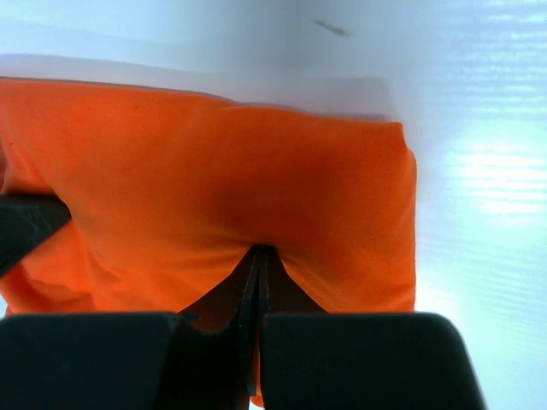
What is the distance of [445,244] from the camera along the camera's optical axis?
139 mm

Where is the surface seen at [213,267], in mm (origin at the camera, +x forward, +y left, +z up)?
(156, 29, -28)

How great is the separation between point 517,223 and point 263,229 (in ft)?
0.31

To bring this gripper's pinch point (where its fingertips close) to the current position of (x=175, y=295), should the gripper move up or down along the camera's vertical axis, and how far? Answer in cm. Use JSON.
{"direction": "down", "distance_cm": 2.6}

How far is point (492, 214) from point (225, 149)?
10.3 cm

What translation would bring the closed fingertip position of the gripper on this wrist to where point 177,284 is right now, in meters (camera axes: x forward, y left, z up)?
(0.021, 0.044, -0.019)

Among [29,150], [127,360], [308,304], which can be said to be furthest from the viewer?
[29,150]

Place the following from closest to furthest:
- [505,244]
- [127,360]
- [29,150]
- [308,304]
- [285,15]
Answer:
[127,360] → [308,304] → [285,15] → [505,244] → [29,150]

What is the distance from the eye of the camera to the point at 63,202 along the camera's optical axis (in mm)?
169

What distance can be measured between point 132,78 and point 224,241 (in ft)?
0.25

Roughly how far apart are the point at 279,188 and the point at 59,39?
0.11 meters

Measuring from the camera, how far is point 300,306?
0.267 feet

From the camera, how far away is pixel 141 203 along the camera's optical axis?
0.15 meters

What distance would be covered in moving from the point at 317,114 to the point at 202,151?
0.150 feet

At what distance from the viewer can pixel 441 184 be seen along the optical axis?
4.89 inches

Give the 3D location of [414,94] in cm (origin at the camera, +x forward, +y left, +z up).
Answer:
(10.9, -4.5, 3.7)

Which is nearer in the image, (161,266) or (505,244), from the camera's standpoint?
(505,244)

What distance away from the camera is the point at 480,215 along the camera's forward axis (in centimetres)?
12.6

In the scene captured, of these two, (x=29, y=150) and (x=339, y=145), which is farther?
(x=29, y=150)

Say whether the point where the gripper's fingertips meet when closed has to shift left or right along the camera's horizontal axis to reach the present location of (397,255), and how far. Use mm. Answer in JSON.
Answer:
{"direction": "right", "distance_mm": 52}

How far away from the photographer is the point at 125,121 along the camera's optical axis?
0.447ft

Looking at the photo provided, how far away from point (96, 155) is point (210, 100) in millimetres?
59

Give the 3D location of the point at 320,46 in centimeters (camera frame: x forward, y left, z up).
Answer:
(10.9, -1.5, 5.2)

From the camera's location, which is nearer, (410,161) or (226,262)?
(410,161)

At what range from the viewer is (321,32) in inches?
4.21

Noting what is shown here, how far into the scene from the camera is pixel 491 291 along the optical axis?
145 millimetres

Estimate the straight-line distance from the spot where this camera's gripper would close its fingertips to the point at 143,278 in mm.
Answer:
70
